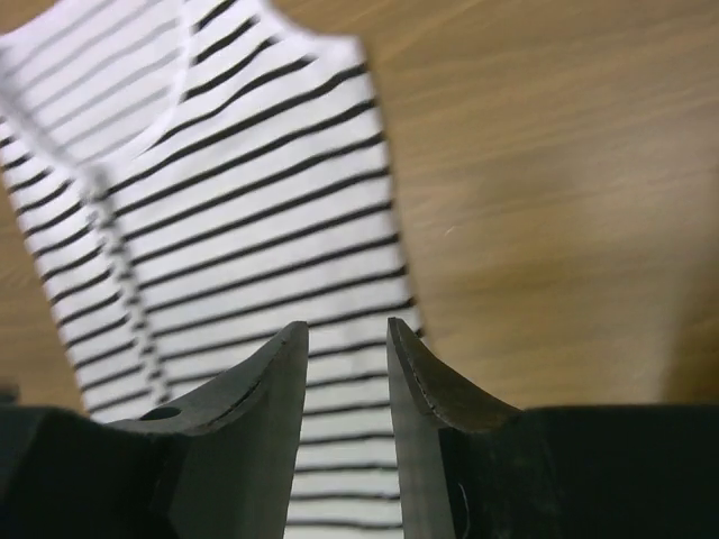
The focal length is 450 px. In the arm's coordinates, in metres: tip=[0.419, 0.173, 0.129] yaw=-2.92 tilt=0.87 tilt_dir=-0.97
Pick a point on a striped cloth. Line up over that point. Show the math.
Striped cloth: pixel (193, 146)
Going straight down, the gripper lands at: (427, 293)
Gap right in the image ≈ -0.152 m
Gap up in the image ≈ 0.091 m
Image right, in the arm's axes = (cos(yaw), sin(yaw)) = (cos(-2.92), sin(-2.92)) = (-0.976, -0.220)
Image up, in the arm's axes = (-sin(yaw), cos(yaw)) = (0.220, -0.976)
Move = gap right · image right + gap up · image up = -0.152 · (-0.976, -0.220) + 0.091 · (0.220, -0.976) = (0.168, -0.055) m
Target = tip + move = (0.419, 0.173) + (0.168, -0.055) = (0.587, 0.118) m
Distance to move = √(0.168² + (-0.055)²) = 0.177 m
Lined up already (within 0.02 m)? 0.177 ≥ 0.02, so no
